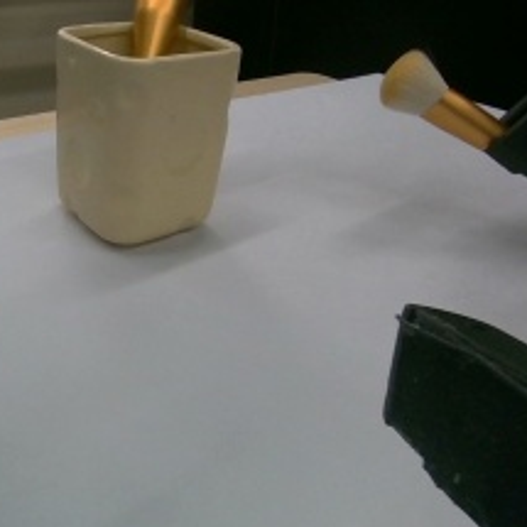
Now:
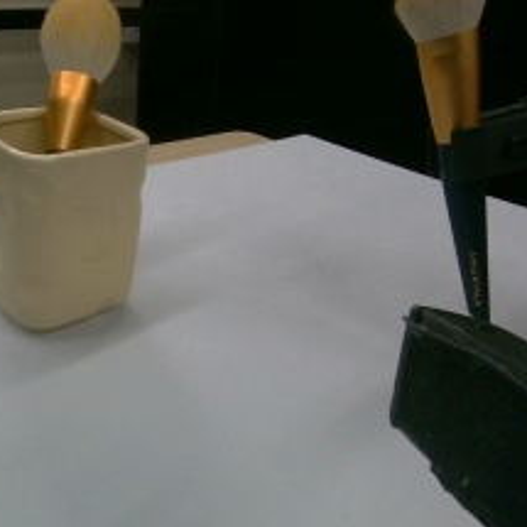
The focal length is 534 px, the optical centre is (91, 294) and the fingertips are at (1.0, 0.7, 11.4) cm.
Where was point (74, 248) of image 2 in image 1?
[164, 159]
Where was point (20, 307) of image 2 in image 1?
[105, 220]
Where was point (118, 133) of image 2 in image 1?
[207, 45]
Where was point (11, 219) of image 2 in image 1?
[103, 127]
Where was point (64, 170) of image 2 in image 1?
[161, 75]
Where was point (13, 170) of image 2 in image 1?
[108, 76]
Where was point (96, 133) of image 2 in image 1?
[183, 47]
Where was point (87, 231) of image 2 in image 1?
[177, 142]
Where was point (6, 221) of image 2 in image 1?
[97, 132]
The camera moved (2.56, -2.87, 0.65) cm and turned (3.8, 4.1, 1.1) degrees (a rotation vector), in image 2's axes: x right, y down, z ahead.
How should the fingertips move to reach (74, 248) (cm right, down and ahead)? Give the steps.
Same point in image 1: (164, 159)
Lens distortion: small
With the camera's turn undone = (164, 159) rotated by (-3.8, -4.1, -1.1) degrees = (122, 196)
Parallax in y = 196 - 248 = -52 px
Pixels from centre = 196 - 294 = -98 px
Depth = (focal length * move down - pixels from centre * move ahead) / parallax = (534 * (-2.87) - (-98) * 0.65) / (-52) = (-1532.58 - (-63.7)) / (-52) = -1468.88 / (-52) = 28.2 cm
Right of the camera = (x - centre x) * depth / focal length = (74 - 91) * 28.2 / 534 = -0.9 cm
Down from the camera = (y - centre y) * depth / focal length = (248 - 294) * 28.2 / 534 = -2.4 cm
Offset = (right, down, depth) - fingertips = (-0.9, -2.4, 28.2) - (1.0, 0.7, 11.4) = (-1.9, -3.1, 16.8) cm
Would closing now pinch that exact spot? no
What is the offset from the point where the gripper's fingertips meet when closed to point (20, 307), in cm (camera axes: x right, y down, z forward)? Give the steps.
Same point in image 1: (105, 220)
Lens distortion: small
With the camera's turn undone = (105, 220) rotated by (-3.8, -4.1, -1.1) degrees = (66, 256)
Parallax in y = 256 - 307 = -51 px
Pixels from centre = 256 - 294 = -38 px
Depth = (focal length * move down - pixels from centre * move ahead) / parallax = (534 * (-2.87) - (-38) * 0.65) / (-51) = (-1532.58 - (-24.7)) / (-51) = -1507.88 / (-51) = 29.6 cm
Right of the camera = (x - centre x) * depth / focal length = (20 - 91) * 29.6 / 534 = -3.9 cm
Down from the camera = (y - centre y) * depth / focal length = (307 - 294) * 29.6 / 534 = 0.7 cm
Offset = (right, down, depth) - fingertips = (-3.9, 0.7, 29.6) - (1.0, 0.7, 11.4) = (-4.9, 0.0, 18.2) cm
Would closing now pinch that exact spot? no
